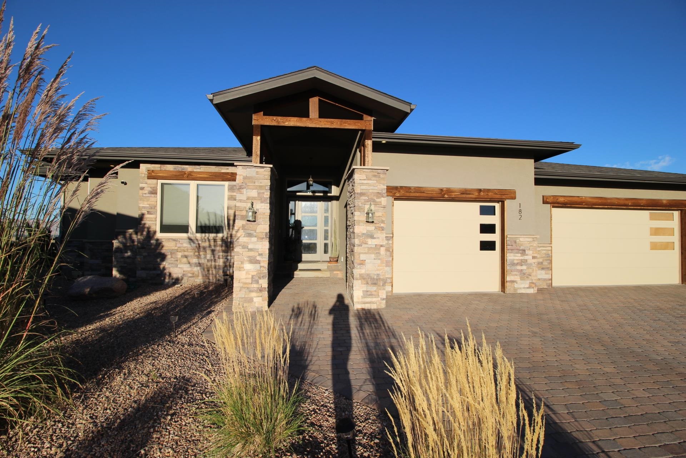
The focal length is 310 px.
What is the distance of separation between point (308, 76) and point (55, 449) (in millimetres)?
6003

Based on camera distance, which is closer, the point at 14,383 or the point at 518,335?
the point at 14,383

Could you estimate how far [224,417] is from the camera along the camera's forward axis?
2.36 metres

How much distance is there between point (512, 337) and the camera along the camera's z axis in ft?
15.7

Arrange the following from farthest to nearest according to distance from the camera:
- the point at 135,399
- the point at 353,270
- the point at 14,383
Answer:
the point at 353,270 → the point at 135,399 → the point at 14,383

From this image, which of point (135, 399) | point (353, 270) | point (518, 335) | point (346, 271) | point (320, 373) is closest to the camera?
point (135, 399)

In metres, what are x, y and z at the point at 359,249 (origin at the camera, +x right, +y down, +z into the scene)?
(0.34, 0.42, 6.33)

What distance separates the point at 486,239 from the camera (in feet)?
27.4

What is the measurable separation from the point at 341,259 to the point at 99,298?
6.20 meters

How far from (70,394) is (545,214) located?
10503 millimetres

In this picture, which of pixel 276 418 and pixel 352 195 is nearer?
pixel 276 418

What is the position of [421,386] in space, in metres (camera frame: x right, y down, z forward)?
(0.61, 1.23, 2.43)

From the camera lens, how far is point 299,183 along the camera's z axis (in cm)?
1128

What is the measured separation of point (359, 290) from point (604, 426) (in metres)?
4.16

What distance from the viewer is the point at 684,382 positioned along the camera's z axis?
3.48 metres

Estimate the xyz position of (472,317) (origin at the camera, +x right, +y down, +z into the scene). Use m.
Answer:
(2.46, 1.68, 5.91)

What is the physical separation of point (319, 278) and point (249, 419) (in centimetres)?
738

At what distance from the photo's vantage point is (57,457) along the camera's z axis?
7.03 feet

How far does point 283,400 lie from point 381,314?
3747mm

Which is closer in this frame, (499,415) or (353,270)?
(499,415)

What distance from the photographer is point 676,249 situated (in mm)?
9531

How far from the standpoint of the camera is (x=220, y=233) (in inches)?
364

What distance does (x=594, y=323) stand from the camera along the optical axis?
18.5 feet
